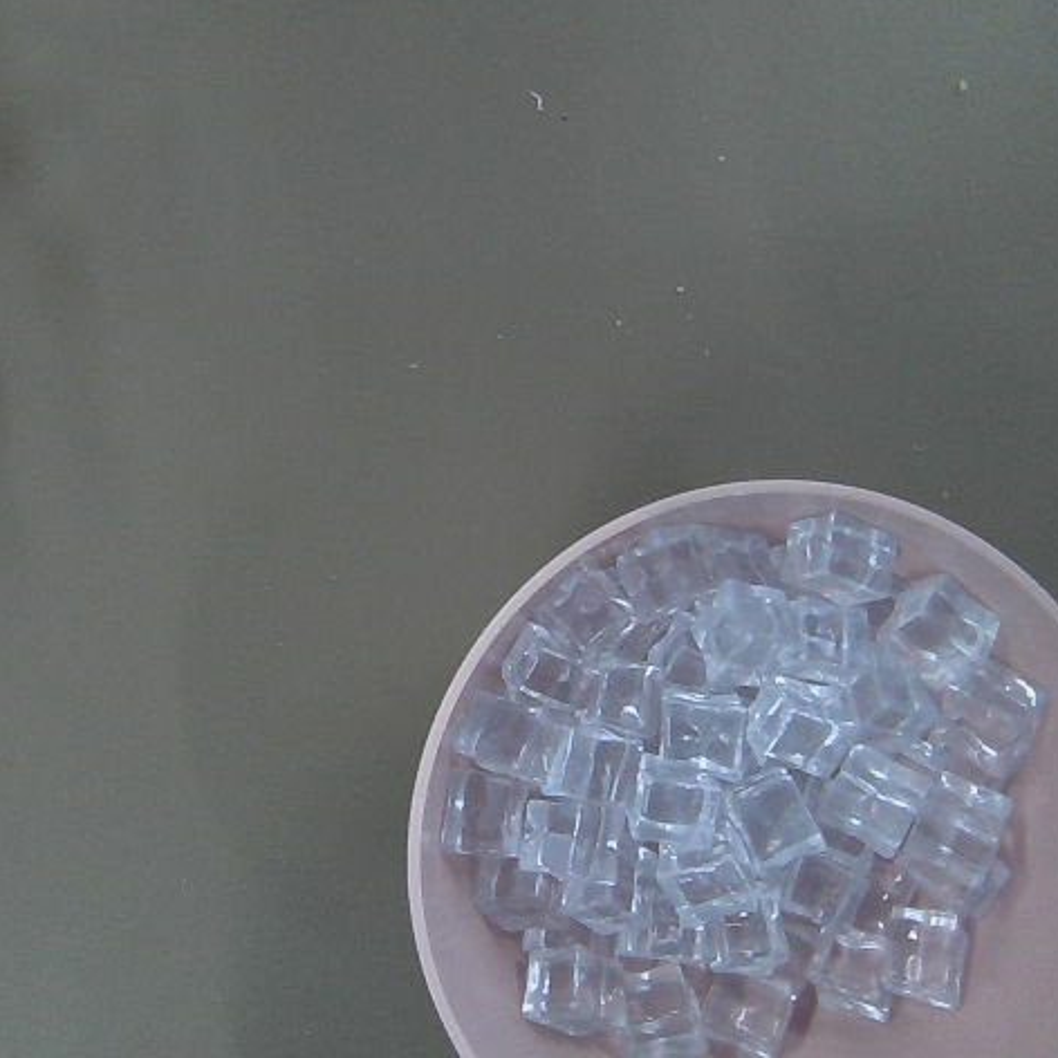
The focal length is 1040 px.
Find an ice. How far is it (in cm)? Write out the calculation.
Pixel: (942, 630)
Opposite edges: (901, 593), (978, 665)
Size in the image = sqrt((978 - 901)^2 + (665 - 593)^2) = 105 px
True size: about 3.0 cm
Depth = focal length * true size / size in the image = 1040 * 3.0 / 105 = 29.7 cm
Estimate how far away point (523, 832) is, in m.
0.311
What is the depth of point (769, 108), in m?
0.376
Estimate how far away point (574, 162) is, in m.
0.374
